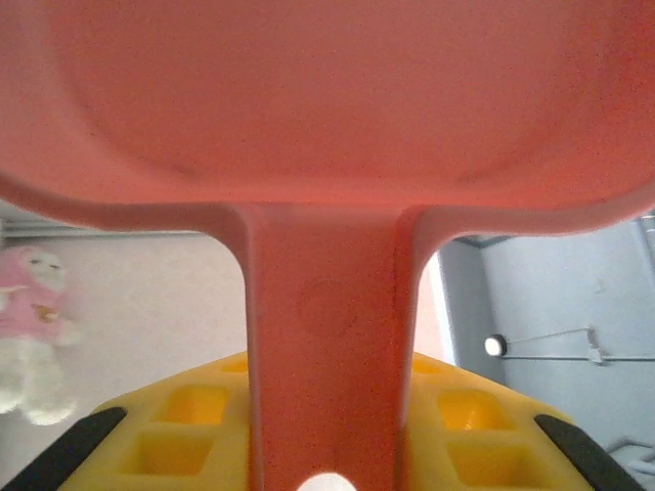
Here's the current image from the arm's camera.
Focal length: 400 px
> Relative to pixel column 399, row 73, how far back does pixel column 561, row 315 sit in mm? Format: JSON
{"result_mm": 2642}
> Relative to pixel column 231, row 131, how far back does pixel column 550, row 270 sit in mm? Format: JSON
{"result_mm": 2733}
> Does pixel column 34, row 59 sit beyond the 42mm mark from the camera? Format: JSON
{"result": true}
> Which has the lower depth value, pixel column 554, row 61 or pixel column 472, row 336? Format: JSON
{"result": "pixel column 554, row 61"}
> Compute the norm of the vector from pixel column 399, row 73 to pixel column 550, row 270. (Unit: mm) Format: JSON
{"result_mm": 3164}
